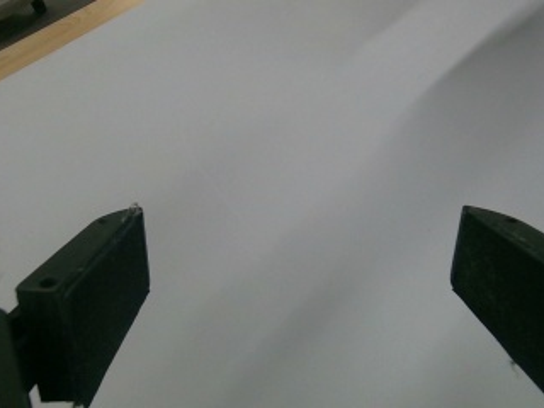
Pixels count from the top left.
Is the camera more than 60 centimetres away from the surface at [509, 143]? No
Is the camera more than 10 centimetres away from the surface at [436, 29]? Yes
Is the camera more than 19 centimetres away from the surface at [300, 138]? Yes
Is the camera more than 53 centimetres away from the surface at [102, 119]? No
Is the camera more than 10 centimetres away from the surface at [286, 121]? Yes
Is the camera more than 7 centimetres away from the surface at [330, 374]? Yes
